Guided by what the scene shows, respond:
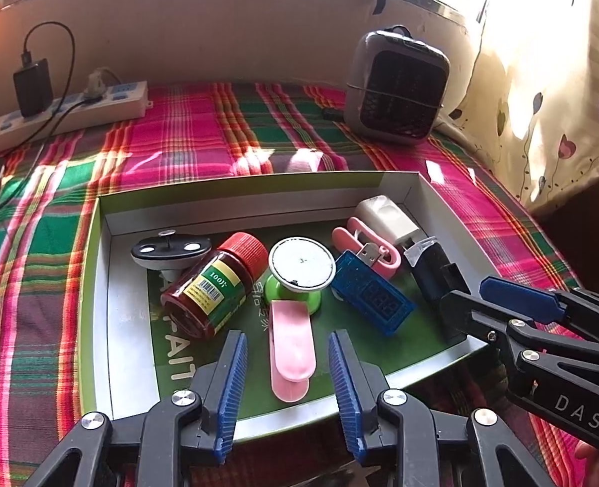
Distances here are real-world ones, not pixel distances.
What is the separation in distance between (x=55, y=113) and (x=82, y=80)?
13.9 centimetres

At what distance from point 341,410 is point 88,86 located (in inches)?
16.47

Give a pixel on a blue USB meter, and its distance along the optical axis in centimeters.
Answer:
(373, 295), 16.8 centimeters

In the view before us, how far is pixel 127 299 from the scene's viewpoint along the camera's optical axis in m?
0.15

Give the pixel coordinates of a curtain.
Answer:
(560,69)

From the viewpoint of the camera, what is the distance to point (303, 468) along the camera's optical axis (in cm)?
11.3

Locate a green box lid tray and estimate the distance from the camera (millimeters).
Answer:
(105,319), 138 millimeters

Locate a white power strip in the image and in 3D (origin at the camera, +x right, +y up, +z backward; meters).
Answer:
(61,119), at (-0.256, 0.141, -0.241)

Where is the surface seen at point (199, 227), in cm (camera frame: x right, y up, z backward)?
(-6.6, 1.1, -19.8)

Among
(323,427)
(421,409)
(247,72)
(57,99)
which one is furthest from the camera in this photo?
(247,72)

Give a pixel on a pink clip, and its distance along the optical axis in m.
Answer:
(291, 349), 0.128 m

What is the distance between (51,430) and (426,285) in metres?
0.23

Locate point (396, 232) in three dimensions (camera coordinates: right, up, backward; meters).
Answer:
(0.066, 0.008, -0.203)

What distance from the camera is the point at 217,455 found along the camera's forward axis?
62 millimetres

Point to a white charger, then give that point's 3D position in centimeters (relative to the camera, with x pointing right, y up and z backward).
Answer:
[386,216], at (6.1, 1.9, -21.2)

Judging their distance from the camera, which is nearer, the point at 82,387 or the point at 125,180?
the point at 82,387

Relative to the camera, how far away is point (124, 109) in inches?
11.40

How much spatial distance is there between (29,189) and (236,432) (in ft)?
0.89

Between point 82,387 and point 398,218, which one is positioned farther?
point 398,218

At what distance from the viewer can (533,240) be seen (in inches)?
11.43

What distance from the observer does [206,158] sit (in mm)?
260

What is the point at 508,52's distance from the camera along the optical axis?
391mm

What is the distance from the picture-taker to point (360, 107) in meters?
0.32
